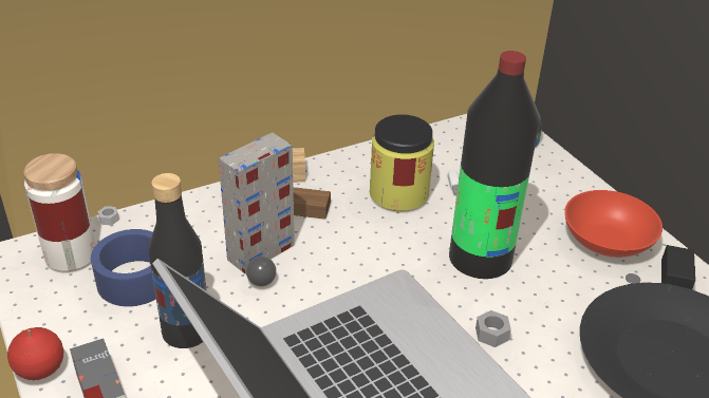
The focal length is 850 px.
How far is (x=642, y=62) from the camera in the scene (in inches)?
50.95

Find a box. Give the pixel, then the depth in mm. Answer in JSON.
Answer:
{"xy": [258, 200], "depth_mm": 1086}

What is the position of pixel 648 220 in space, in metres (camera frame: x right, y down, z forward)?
(0.418, 0.030, 1.213)

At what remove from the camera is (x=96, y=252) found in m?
1.092

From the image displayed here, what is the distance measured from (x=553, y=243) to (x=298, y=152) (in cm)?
40.2

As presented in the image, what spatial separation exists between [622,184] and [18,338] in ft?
3.130

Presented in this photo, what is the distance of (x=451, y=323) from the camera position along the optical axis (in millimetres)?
1061

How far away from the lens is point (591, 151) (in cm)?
145.6

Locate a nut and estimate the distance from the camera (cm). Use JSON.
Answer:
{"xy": [490, 334], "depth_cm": 103.8}

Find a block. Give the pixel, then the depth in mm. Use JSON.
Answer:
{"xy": [311, 203], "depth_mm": 1224}

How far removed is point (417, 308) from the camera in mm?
1080

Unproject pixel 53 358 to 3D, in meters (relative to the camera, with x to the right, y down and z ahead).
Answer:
(-0.343, 0.182, 0.965)

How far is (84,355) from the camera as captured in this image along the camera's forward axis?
37.80 inches

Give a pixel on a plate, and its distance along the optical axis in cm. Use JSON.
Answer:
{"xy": [678, 354], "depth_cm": 104.2}

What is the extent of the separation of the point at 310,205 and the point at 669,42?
1.872 feet

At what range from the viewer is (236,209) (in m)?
1.078

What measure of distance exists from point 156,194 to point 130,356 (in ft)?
0.756

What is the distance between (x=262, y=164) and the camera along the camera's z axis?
105.9 centimetres
